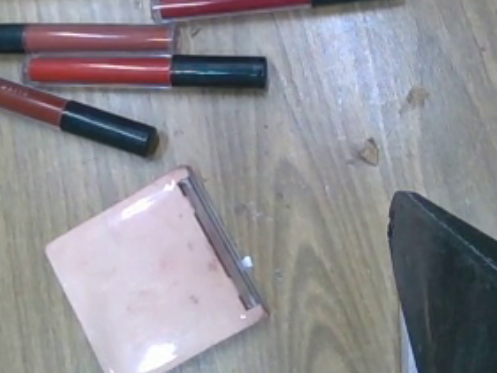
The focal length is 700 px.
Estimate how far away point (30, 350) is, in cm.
28.4
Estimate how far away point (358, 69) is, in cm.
28.0
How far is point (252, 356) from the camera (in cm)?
26.9
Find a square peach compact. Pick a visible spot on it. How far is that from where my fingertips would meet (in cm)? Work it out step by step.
Where the fingertips would meet: pixel (186, 210), depth: about 14.9 cm
Square peach compact: pixel (152, 274), depth: about 27.0 cm
Forward = object depth - fingertip depth = 27.0 - 14.9 = 12.1 cm
Right of the fingertips: about -1.8 cm
Down from the fingertips: about 4.1 cm
Straight-line distance = sqrt(forward^2 + right^2 + down^2) = sqrt(12.1^2 + (-1.8)^2 + 4.1^2) = 12.9 cm
